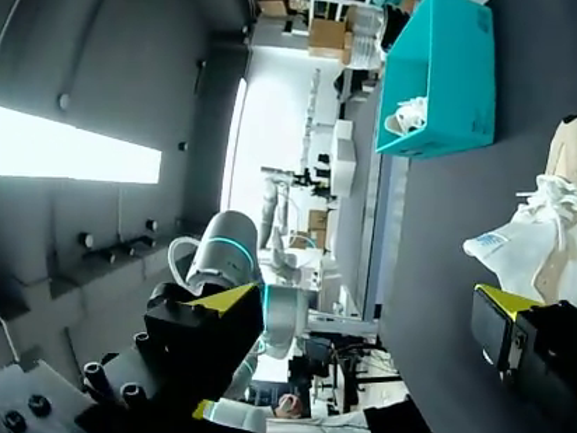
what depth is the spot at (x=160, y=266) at 372.2 centimeters
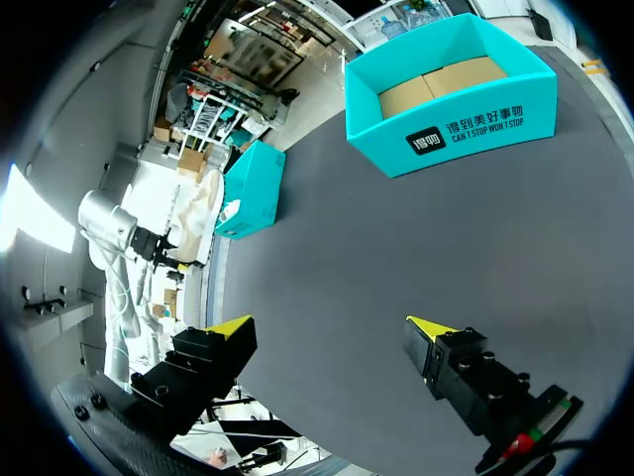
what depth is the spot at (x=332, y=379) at 38.9 centimeters
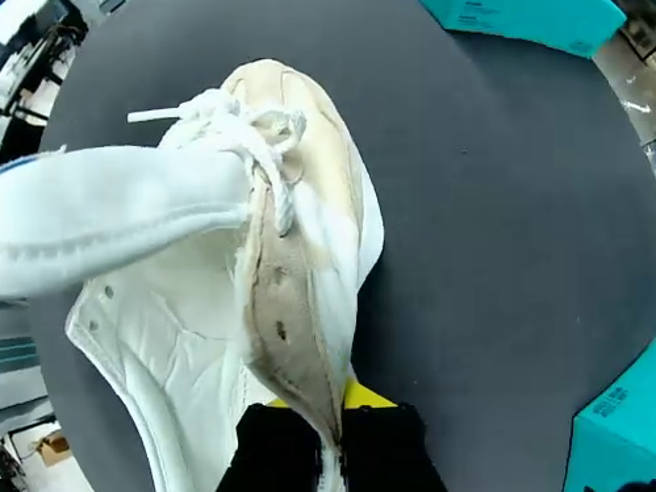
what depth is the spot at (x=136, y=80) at 25.3 centimeters
